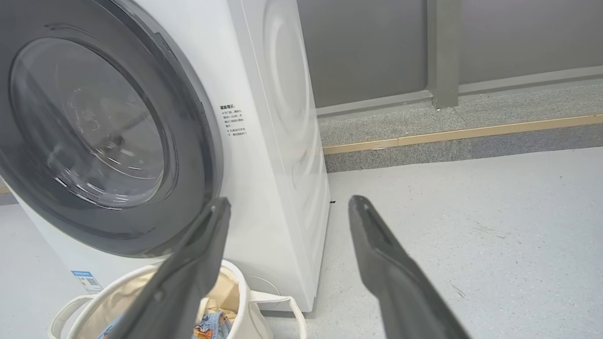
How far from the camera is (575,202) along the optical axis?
788 mm

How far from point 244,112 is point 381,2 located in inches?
41.22

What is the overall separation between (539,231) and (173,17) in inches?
35.32

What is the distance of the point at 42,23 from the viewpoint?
1.275ft

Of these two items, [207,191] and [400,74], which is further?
[400,74]

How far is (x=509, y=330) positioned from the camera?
1.802ft

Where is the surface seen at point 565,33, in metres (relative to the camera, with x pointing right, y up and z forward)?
(1.026, 0.529, 1.142)

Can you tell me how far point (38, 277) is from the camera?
976 millimetres

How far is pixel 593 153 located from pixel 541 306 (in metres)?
0.69

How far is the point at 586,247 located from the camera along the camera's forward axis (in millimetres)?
663

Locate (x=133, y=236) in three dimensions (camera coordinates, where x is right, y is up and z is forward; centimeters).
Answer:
(-31.1, -12.4, 53.7)

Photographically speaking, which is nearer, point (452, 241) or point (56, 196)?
point (56, 196)

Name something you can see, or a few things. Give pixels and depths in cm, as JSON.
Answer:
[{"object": "washing machine", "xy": [268, 66], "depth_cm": 48.3}]

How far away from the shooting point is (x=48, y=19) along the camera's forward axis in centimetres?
38.3

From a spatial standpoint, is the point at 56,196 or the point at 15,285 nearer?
the point at 56,196

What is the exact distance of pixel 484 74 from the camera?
1279 mm

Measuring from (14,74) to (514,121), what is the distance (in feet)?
4.39

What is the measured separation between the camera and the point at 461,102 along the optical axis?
4.135 ft
